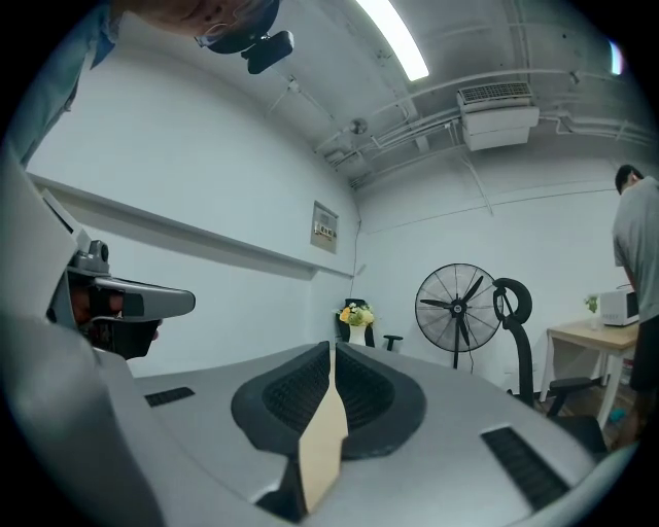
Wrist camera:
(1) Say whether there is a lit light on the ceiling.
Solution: Yes, there is.
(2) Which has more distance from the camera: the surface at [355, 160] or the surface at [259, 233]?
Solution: The surface at [355, 160]
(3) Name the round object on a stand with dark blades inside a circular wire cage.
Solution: A fan
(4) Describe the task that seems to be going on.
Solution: Someone seems to be holding or operating a hand-held gripper in a white room, but the exact task isn't clear.
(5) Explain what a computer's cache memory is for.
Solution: It keeps frequently used data close to the processor so it can be accessed faster.
